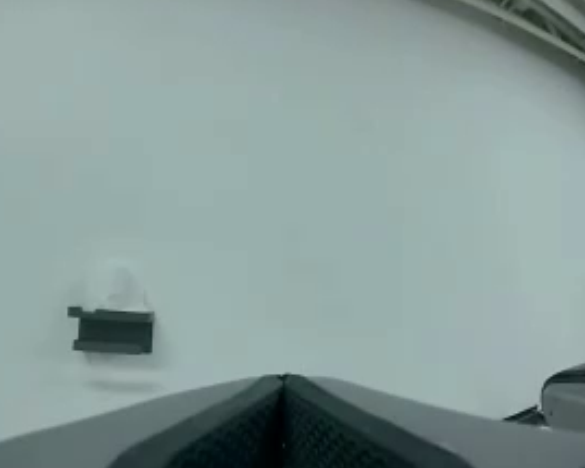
Prompt: Which is nearer to us in this shot, the spot at pixel 529,20 or the black holder seen at 114,334? Answer in a sentence.
Response: When the spot at pixel 529,20 and the black holder seen at 114,334 are compared by distance to the camera, the closer is the black holder seen at 114,334.

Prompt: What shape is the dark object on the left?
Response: It is roughly rectangular, with a wider strip along its top.

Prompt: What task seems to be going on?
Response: Possibly approaching a small dark object

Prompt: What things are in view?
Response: Pale surface, dark rectangular object, gripper jaws, partial dark object at right, beams at top right

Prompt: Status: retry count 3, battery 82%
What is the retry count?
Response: 3

Prompt: how far is it the black holder seen at 114,334 to the spot at pixel 516,9
Report lengths in centimetres. Answer in a sentence.
Response: From the black holder seen at 114,334 to the spot at pixel 516,9 it is 237.7cm.

